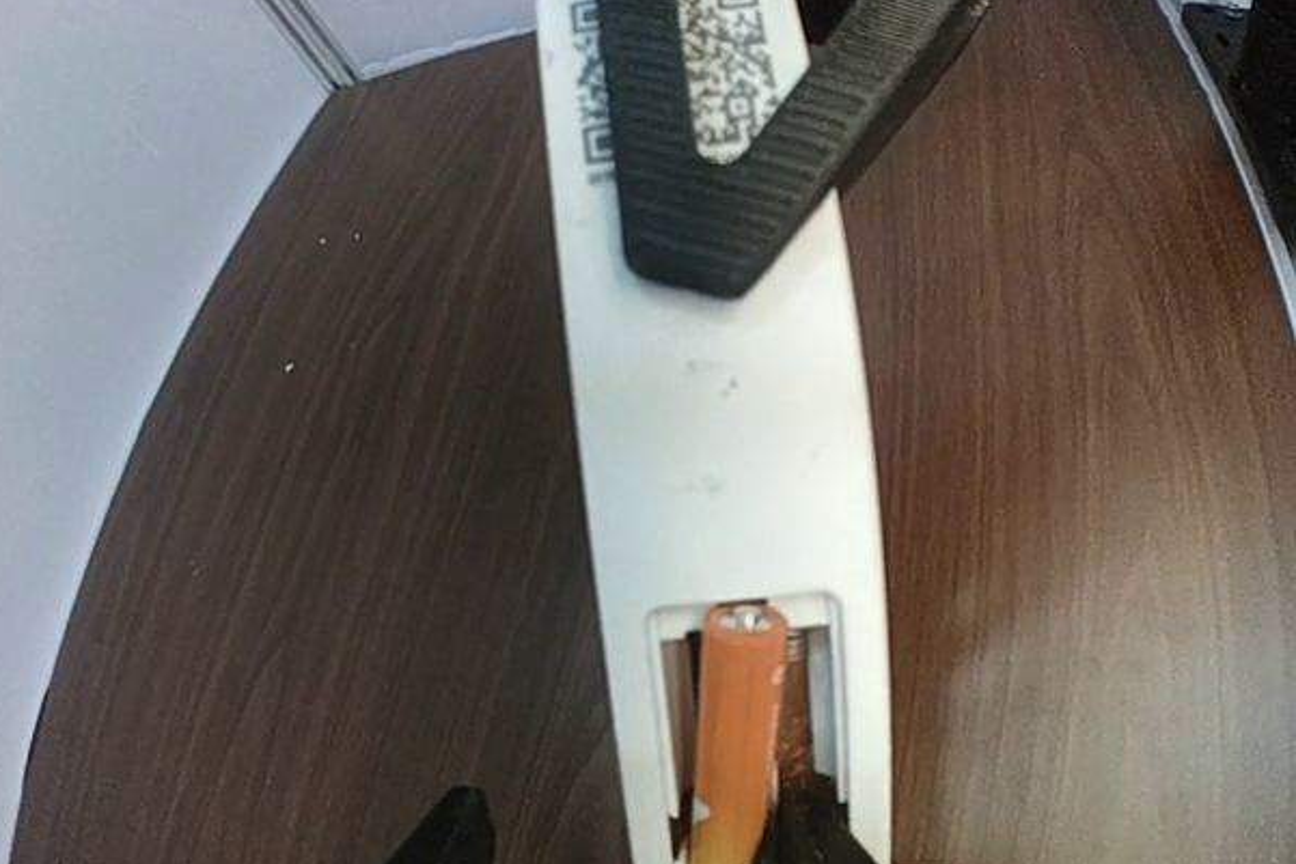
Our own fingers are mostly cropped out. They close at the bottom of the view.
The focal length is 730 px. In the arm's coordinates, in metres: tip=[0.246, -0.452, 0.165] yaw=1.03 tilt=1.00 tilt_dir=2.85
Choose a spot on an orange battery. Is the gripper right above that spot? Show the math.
Orange battery: pixel (747, 636)
Where the gripper would land: (632, 824)
Offset right in the picture ≈ 0.021 m
Offset up in the picture ≈ 0.021 m
Picture right, in the arm's axes = (cos(yaw), sin(yaw)) = (cos(1.03), sin(1.03)) = (0.515, 0.857)
Picture up, in the arm's axes = (-sin(yaw), cos(yaw)) = (-0.857, 0.515)
Move = offset right * picture right + offset up * picture up = 0.021 * (0.515, 0.857) + 0.021 * (-0.857, 0.515) = (-0.007, 0.029) m
Goal = tip + move = (0.246, -0.452) + (-0.007, 0.029) = (0.239, -0.423) m
Distance to move = sqrt((-0.007)^2 + 0.029^2) = 0.030 m
Lined up (within 0.02 m)? 0.030 >= 0.02, so no
